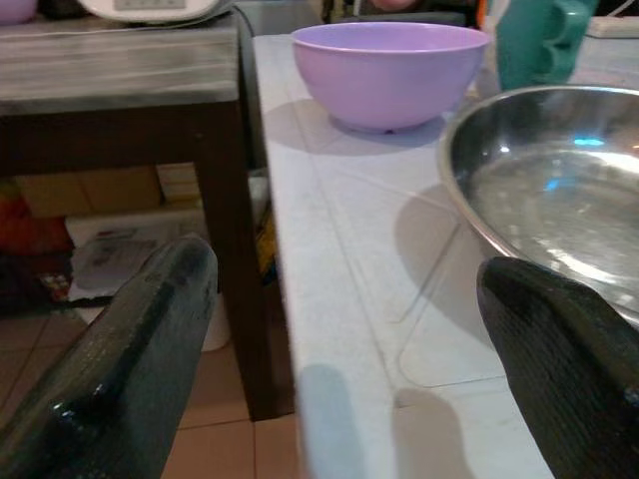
nearest pick (pixel (64, 311), pixel (371, 329)): pixel (371, 329)
d(pixel (64, 311), pixel (149, 389)): 126.4 cm
pixel (149, 389) distance from lens: 6.4 cm
